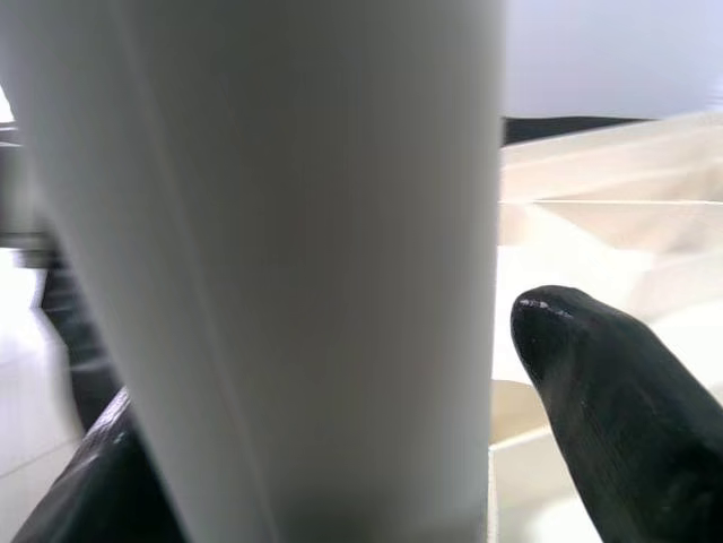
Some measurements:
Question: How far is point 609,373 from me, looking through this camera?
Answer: 2.7in

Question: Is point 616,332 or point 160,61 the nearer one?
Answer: Point 160,61

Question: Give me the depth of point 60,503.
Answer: 2.2in

